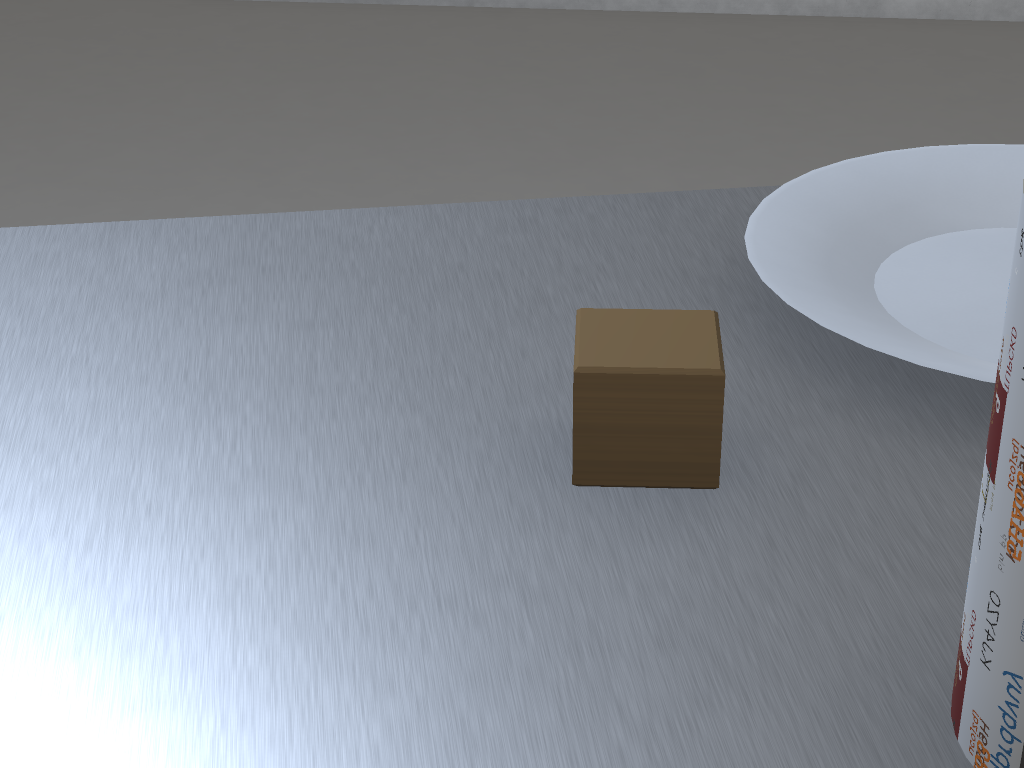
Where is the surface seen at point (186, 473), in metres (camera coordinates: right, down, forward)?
(-0.088, 0.024, 0.467)

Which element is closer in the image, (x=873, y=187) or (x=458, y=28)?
(x=873, y=187)

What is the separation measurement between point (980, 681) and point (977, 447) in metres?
0.144

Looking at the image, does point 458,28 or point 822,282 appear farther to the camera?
point 458,28

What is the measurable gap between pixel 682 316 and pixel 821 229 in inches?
5.16

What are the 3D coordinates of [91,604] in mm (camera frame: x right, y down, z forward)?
(-100, 52, 413)

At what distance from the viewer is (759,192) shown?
64.5cm

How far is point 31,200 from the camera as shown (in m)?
2.898

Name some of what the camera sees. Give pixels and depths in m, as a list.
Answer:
- block (647, 398): 0.445 m

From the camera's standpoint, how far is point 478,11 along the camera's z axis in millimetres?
3894

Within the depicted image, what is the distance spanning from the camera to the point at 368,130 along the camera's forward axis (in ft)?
10.482

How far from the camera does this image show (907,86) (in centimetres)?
340.1

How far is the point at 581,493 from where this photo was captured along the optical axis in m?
0.456

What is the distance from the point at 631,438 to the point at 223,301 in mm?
173

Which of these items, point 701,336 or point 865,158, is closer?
point 701,336

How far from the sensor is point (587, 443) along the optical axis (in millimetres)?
452

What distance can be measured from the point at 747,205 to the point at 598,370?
21.1 cm

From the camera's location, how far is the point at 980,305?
54.7 cm
